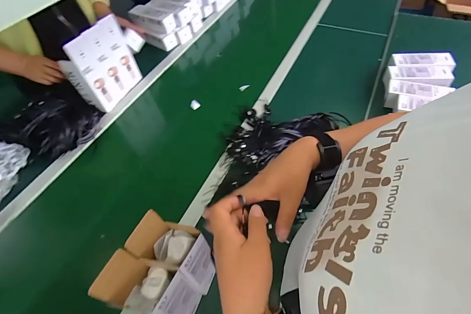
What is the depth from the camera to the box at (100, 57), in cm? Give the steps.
Edge pixels: (80, 34), (124, 96)
Real size across the view ~ 24.3 cm
Size in the image = sqrt((124 - 80)**2 + (96 - 34)**2) = 76 px
Focal length ~ 270 px
Distance = focal length * real size / size in the image = 270 * 24.3 / 76 = 86.3 cm
